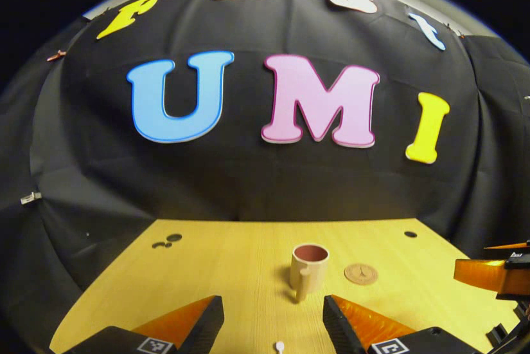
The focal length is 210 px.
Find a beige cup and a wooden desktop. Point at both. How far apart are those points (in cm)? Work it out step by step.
Beige cup: pixel (309, 271), depth ≈ 35.3 cm
Wooden desktop: pixel (250, 260), depth ≈ 51.6 cm
Gap in the image plane ≈ 12.9 cm
Depth gap = 51.6 - 35.3 = 16.3 cm
Straight-line distance = sqrt(gap in the image plane^2 + depth gap^2) = sqrt(12.9^2 + 16.3^2) = 20.8 cm
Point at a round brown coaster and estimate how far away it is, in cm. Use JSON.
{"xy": [360, 273], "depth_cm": 46.7}
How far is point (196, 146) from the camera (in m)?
0.523
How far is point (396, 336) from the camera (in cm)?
7.4
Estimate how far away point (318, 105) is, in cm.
48.6
